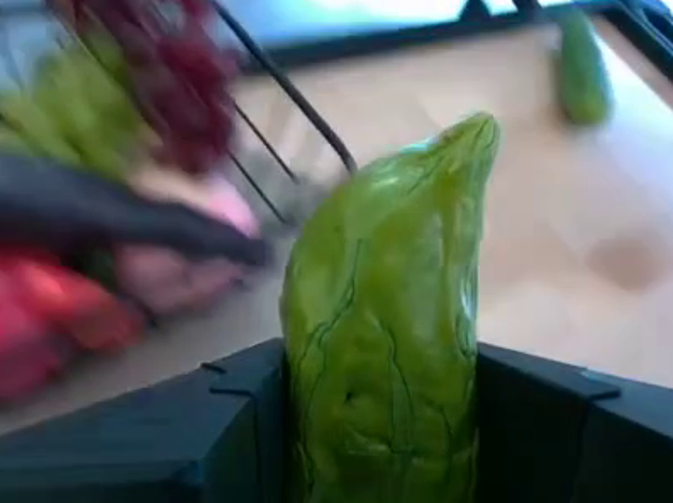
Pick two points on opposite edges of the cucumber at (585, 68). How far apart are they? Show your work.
Real size ≈ 4.6 cm
Edges: (558, 68), (606, 68)
Size in the image = 606 - 558 = 48 px
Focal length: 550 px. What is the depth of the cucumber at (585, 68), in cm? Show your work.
Distance = focal length × real size / size in the image = 550 × 4.6 / 48 = 52.7 cm
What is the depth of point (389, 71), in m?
0.50
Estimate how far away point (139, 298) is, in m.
0.28
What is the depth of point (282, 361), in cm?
8.8
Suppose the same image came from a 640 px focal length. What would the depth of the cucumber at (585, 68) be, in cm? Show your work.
Distance = focal length × real size / size in the image = 640 × 4.6 / 48 = 61.3 cm
